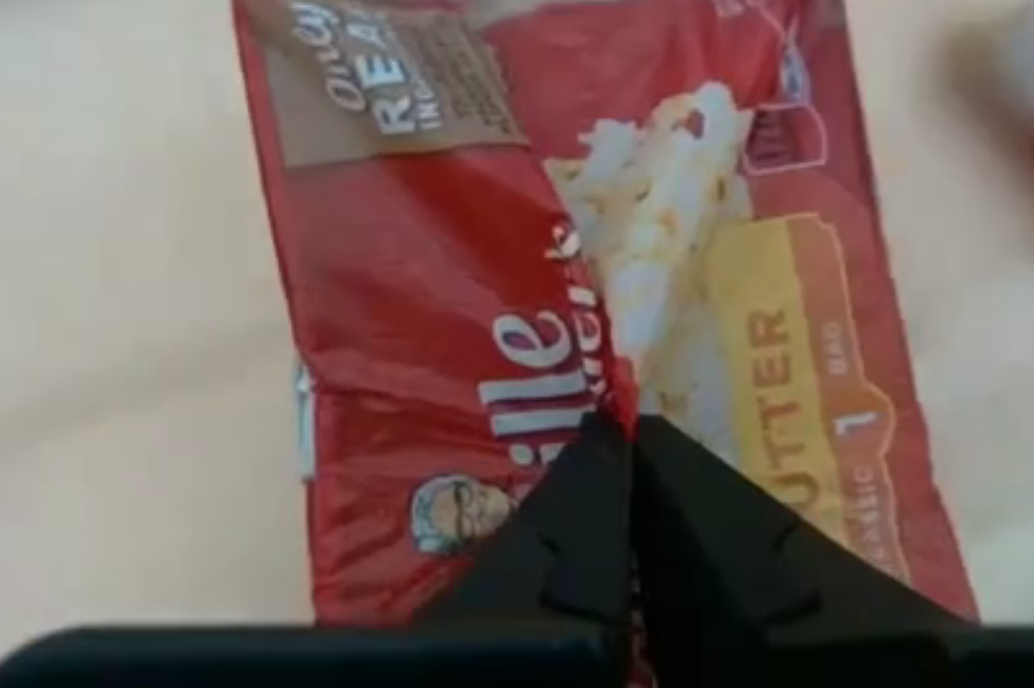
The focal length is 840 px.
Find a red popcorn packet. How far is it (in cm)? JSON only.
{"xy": [568, 176], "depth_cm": 11.8}
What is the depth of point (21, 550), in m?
0.156
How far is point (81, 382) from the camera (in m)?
0.167
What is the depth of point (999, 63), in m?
0.189
